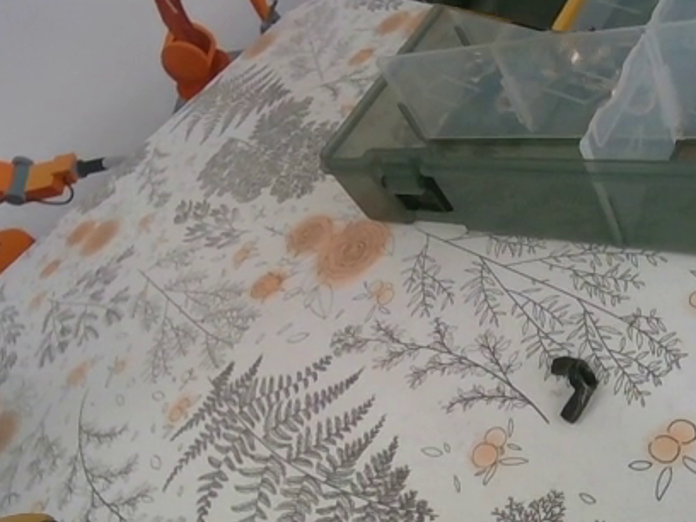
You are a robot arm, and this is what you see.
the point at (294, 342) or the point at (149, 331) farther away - The point at (149, 331).
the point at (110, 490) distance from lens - 13.3 in.
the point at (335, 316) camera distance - 13.1 in.
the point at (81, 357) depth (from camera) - 17.5 in.
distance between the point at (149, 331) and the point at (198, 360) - 2.5 in.
